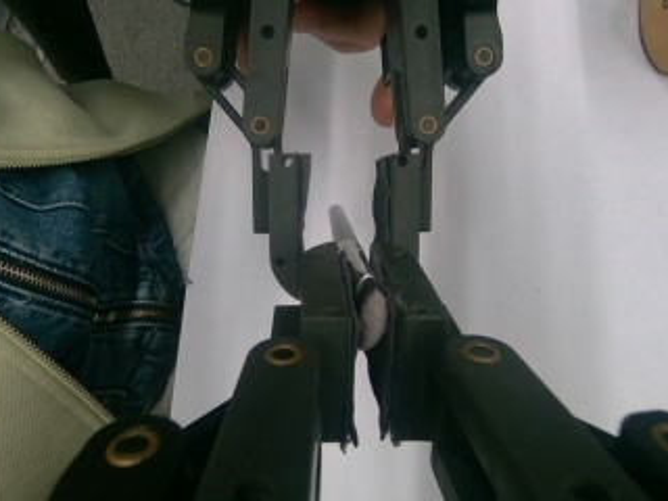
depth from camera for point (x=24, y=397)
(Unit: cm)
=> 21.9 cm.
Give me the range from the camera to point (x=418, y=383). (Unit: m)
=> Looks like 0.073 m.
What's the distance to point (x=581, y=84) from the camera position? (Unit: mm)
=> Depth: 269 mm.
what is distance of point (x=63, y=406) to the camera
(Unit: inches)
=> Close to 9.1 in.
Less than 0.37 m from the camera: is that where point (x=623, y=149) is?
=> Yes
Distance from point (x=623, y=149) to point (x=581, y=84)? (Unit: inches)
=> 1.8 in or so.
